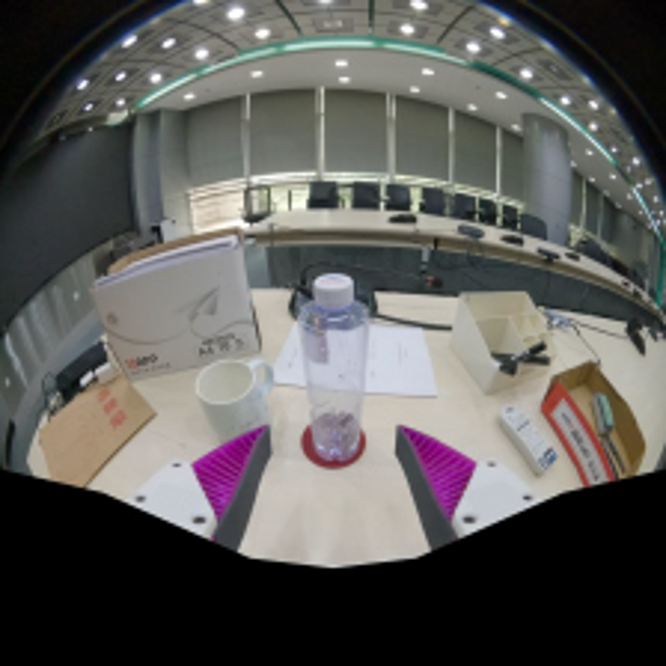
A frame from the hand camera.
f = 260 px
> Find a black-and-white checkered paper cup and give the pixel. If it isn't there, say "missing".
missing
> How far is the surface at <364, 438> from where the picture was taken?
35cm.
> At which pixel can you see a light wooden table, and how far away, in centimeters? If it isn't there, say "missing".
<334, 500>, 27cm
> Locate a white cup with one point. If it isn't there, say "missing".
<230, 390>
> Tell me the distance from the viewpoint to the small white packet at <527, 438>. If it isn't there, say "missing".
29cm.
